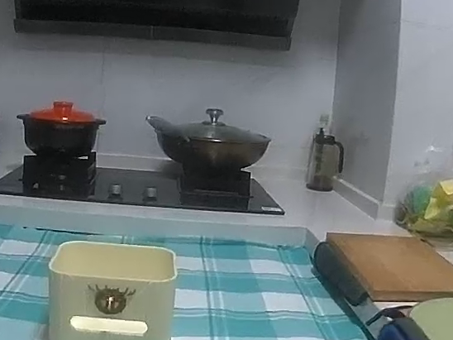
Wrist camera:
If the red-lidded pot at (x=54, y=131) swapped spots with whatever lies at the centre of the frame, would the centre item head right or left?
left
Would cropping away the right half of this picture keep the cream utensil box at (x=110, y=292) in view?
yes
